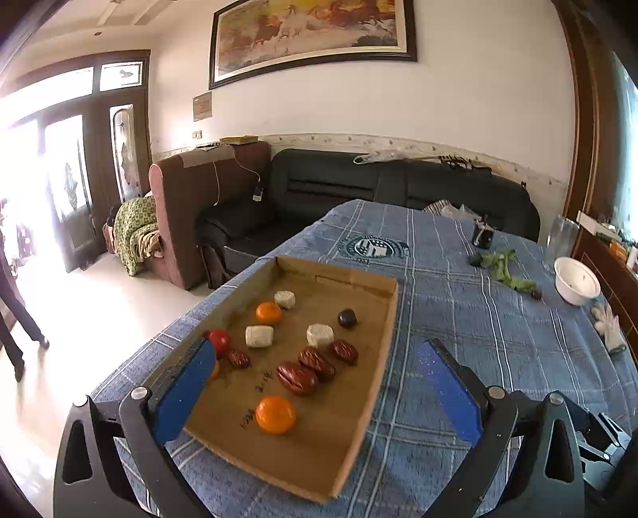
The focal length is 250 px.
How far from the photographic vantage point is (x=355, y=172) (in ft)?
4.66

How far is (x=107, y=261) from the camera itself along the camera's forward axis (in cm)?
198.9

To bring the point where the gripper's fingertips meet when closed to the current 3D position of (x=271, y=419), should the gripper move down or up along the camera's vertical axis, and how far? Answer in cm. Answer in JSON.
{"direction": "down", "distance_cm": 9.5}

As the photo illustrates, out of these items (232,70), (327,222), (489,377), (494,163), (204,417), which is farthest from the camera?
(232,70)

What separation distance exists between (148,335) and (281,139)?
1747mm

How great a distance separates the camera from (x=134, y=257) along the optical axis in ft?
5.30

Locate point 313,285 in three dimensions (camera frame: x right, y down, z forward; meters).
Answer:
(-0.008, 0.028, 0.393)

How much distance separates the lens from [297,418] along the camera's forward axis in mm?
204

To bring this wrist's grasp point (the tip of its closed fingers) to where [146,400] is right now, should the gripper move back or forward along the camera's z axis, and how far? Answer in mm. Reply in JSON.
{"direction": "back", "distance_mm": 73}

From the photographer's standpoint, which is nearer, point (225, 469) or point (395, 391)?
point (225, 469)

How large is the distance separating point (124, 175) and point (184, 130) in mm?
1046

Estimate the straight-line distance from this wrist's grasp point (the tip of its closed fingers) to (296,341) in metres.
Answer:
0.17

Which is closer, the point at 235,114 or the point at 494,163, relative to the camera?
the point at 494,163

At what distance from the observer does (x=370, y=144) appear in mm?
1523

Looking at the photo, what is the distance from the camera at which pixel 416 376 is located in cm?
24.8

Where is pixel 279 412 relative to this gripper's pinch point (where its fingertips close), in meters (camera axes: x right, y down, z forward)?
(-0.033, 0.090, 0.055)

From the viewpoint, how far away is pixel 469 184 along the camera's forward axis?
117.2 cm

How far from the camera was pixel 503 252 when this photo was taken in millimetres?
503

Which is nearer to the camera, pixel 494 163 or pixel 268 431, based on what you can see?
pixel 268 431

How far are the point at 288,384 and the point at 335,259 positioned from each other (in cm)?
29.5

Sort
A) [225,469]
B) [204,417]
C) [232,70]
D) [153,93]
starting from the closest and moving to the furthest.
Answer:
[225,469]
[204,417]
[232,70]
[153,93]

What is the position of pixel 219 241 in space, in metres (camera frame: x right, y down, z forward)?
(-0.591, -0.163, 1.391)

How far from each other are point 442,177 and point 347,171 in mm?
584

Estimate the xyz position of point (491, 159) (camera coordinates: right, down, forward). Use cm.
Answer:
(112.1, -70.5, 117.5)

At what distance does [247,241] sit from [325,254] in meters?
1.00

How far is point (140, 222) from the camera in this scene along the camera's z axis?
5.184ft

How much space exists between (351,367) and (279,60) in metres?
2.14
